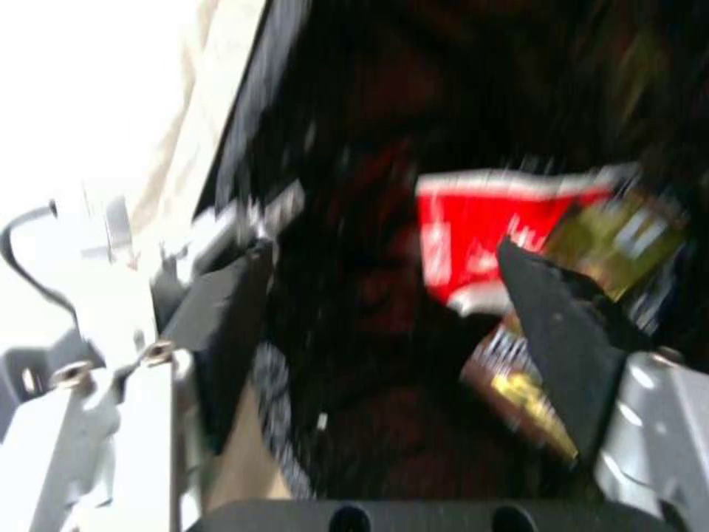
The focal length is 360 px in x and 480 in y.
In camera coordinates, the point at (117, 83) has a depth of 11.8 in.
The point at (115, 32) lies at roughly 11.5 in from the camera.
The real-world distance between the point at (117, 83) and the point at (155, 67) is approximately 1.2 in.
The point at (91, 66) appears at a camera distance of 11.4 in.
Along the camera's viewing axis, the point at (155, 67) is 12.4 in out.
